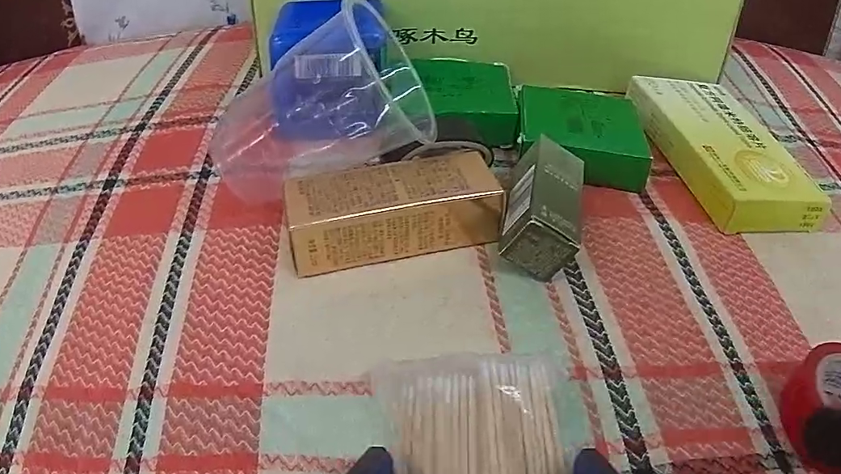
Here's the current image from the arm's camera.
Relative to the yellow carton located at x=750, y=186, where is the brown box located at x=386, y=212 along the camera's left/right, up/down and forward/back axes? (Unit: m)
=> 0.159 m left, 0.023 m down, 0.045 m back
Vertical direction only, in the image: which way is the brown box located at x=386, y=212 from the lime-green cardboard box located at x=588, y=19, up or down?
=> Down
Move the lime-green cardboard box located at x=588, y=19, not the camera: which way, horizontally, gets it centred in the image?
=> Left
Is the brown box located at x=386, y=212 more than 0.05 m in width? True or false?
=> False
